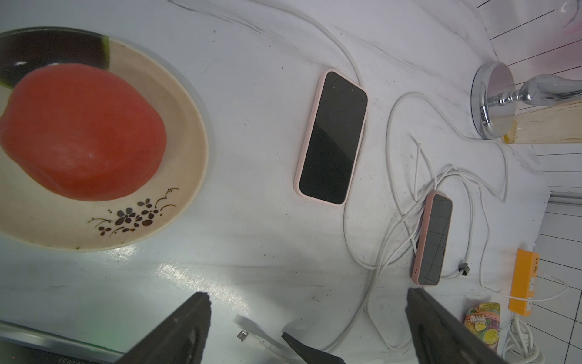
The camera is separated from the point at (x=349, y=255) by 28.7 cm.
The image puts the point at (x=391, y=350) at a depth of 34.2 cm.
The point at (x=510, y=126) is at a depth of 44.1 cm.
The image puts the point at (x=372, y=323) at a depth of 31.6 cm.
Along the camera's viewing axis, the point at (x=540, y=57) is 42.2 cm out.
